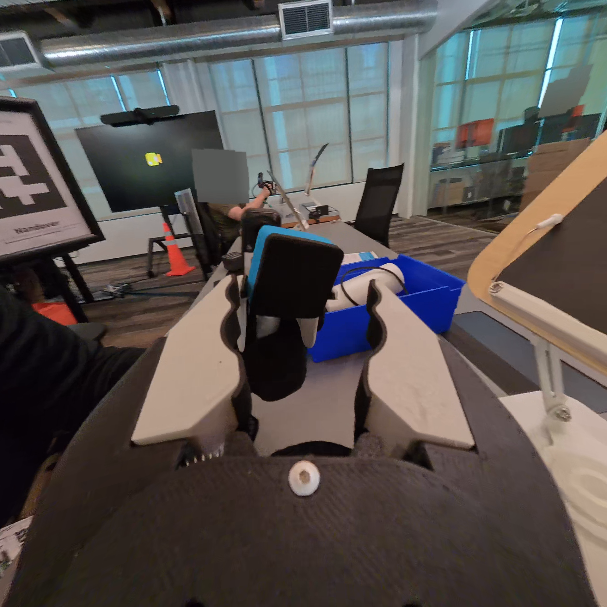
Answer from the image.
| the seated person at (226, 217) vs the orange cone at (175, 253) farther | orange cone |
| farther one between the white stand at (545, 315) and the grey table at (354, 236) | grey table |
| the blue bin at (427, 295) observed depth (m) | 0.42 |
